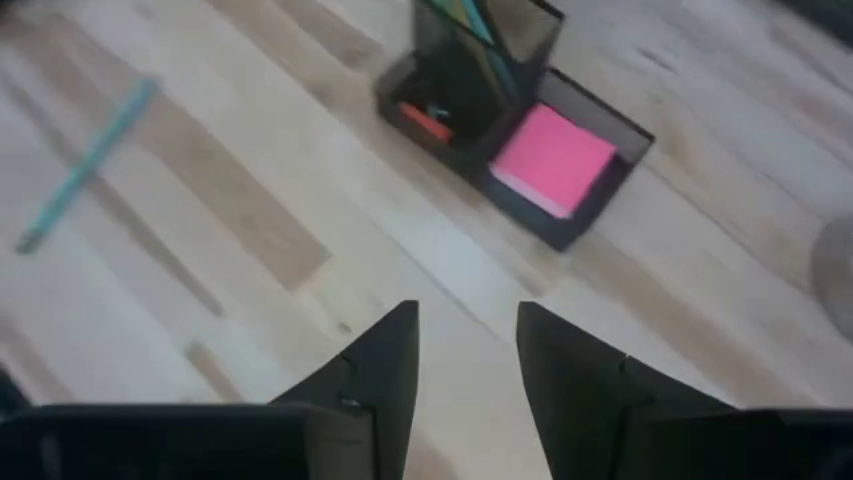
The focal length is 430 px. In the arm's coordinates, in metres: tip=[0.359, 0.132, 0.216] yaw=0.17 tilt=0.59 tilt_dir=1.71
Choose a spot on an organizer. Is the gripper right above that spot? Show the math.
Organizer: pixel (496, 103)
Where the gripper would land: (435, 336)
Error right in the picture ≈ 0.048 m
Error up in the picture ≈ 0.183 m
Picture right, in the arm's axes = (cos(yaw), sin(yaw)) = (cos(0.17), sin(0.17)) = (0.986, 0.169)
Picture up, in the arm's axes = (-sin(yaw), cos(yaw)) = (-0.169, 0.986)
Move = error right · picture right + error up · picture up = 0.048 · (0.986, 0.169) + 0.183 · (-0.169, 0.986) = (0.016, 0.189) m
New position = tip + move = (0.359, 0.132) + (0.016, 0.189) = (0.375, 0.321) m
Distance to move = √(0.016² + 0.189²) = 0.190 m
Lined up (within 0.02 m)? 0.190 ≥ 0.02, so no
